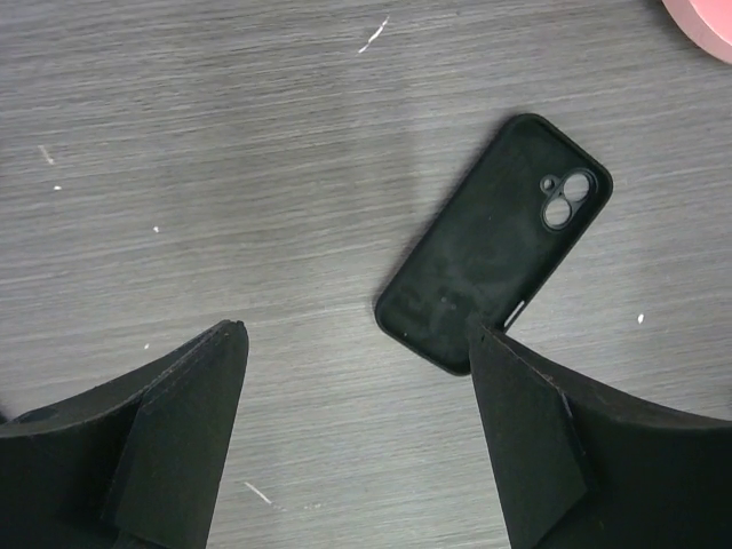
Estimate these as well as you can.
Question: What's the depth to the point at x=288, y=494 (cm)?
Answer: 31 cm.

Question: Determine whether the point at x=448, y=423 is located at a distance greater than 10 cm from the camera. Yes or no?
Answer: Yes.

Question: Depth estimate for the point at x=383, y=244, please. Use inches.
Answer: 10 in.

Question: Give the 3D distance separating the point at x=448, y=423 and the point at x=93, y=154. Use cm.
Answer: 27 cm.

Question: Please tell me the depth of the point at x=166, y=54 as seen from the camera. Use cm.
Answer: 23 cm.

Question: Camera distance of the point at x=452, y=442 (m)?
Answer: 0.30 m.

